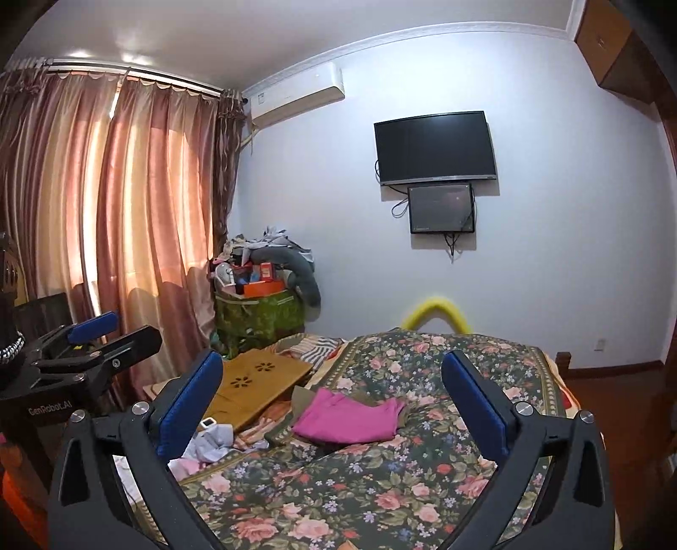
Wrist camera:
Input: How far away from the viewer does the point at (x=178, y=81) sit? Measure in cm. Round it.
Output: 144 centimetres.
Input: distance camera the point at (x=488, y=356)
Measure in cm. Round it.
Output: 72 centimetres.
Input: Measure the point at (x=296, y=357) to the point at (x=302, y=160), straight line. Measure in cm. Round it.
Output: 150 centimetres.
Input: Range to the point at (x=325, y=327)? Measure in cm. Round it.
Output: 205 centimetres.
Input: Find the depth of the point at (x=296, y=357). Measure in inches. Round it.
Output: 44 inches.
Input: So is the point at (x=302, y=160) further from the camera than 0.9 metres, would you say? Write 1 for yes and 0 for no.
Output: 1
